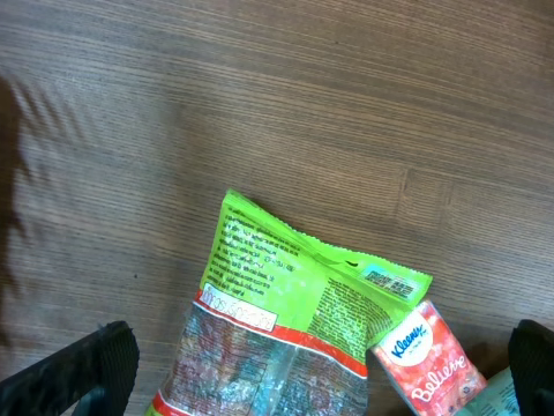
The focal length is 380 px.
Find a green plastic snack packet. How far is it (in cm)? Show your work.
Location: (302, 299)
Edges: (193, 303), (365, 378)
Span in the image = √((365 - 193)² + (378 - 303)²) = 188 px
Actual span ≈ 11.4 cm
Distance = focal length · actual span / span in the image = 380 · 11.4 / 188 = 23.0 cm
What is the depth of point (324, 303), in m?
0.22
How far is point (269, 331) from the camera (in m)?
0.22
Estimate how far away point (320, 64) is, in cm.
26.8
